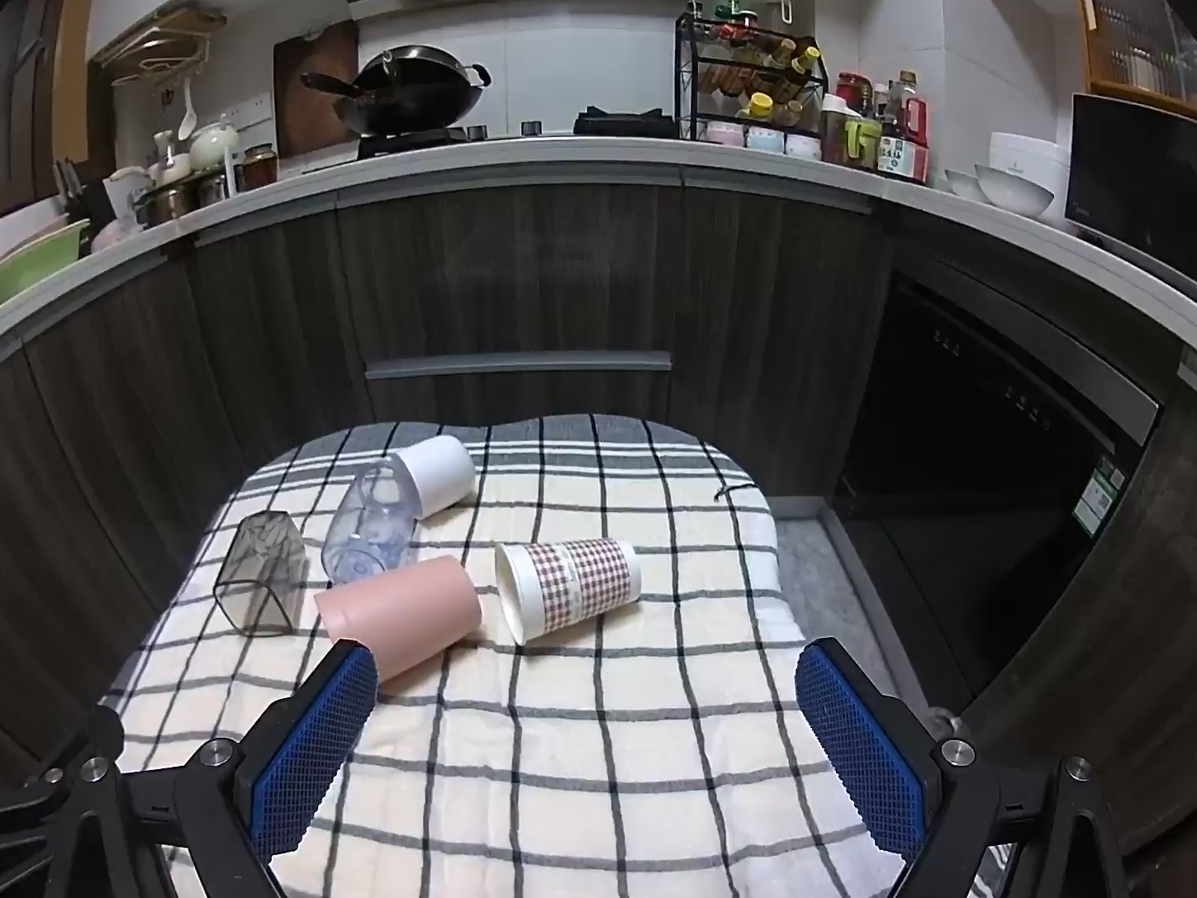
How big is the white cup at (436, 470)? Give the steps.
Physical size ≈ 6.3 cm
Edge pixels: (424, 440), (450, 505)
Size in pixels = sqrt((450 - 424)^2 + (505 - 440)^2) = 70 px
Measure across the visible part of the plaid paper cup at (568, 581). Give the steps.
Physical size ≈ 5.5 cm
Edge pixels: (566, 543), (571, 625)
Size in pixels = sqrt((571 - 566)^2 + (625 - 543)^2) = 82 px
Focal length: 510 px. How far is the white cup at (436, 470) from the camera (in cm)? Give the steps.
Distance from the camera = focal length * physical size / size in pixels = 510 * 6.3 / 70 = 45.9 cm
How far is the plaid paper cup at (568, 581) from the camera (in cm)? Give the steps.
Distance from the camera = focal length * physical size / size in pixels = 510 * 5.5 / 82 = 34.2 cm
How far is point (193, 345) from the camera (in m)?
0.779
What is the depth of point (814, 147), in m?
0.831
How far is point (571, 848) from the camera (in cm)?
23.5
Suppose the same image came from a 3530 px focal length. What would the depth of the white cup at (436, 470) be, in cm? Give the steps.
Distance from the camera = focal length * physical size / size in pixels = 3530 * 6.3 / 70 = 317.7 cm
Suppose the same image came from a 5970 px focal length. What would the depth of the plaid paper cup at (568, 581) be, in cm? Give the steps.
Distance from the camera = focal length * physical size / size in pixels = 5970 * 5.5 / 82 = 400.4 cm
